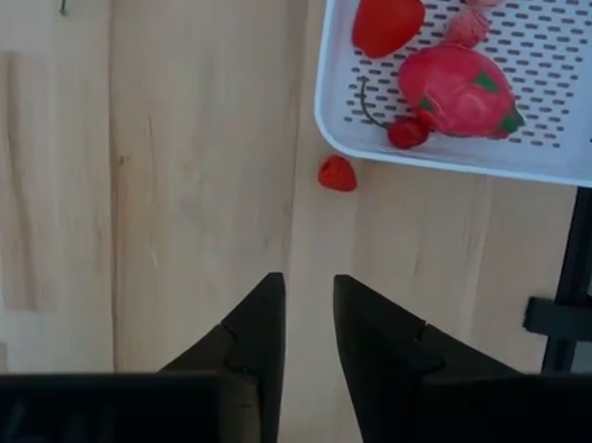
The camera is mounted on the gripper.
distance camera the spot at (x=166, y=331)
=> approximately 0.314 metres
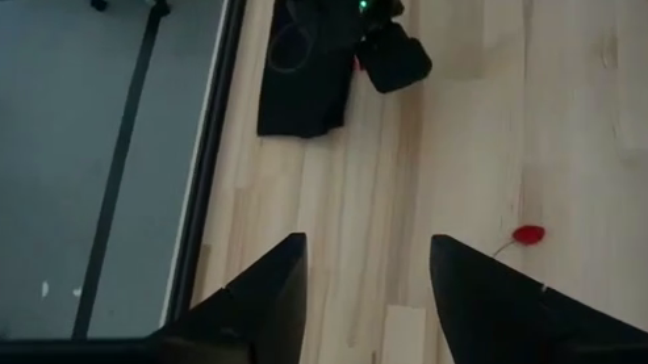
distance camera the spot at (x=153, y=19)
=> approximately 2.004 metres
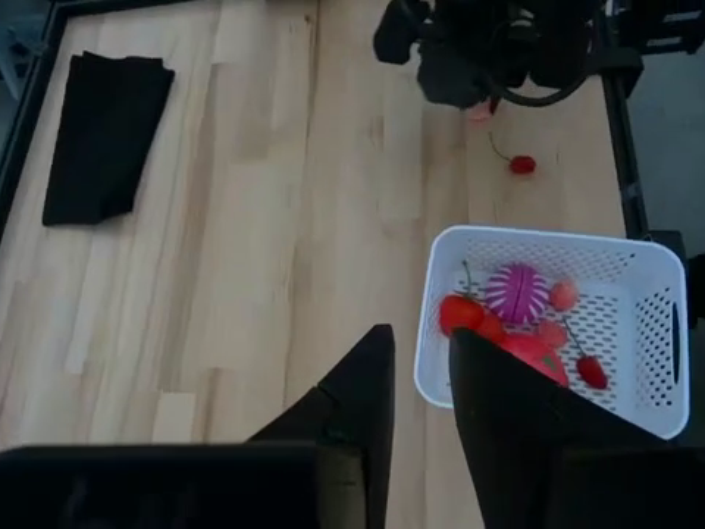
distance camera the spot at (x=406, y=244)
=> approximately 0.498 metres
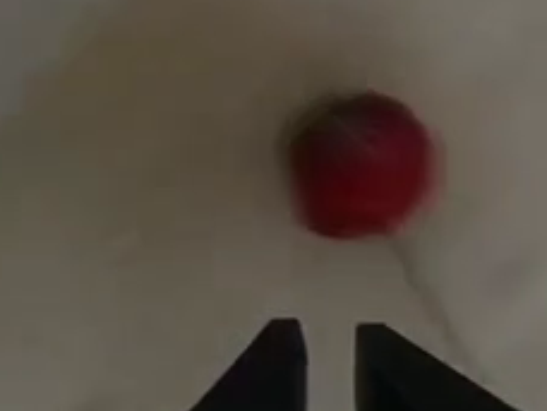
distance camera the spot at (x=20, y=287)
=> approximately 0.126 metres
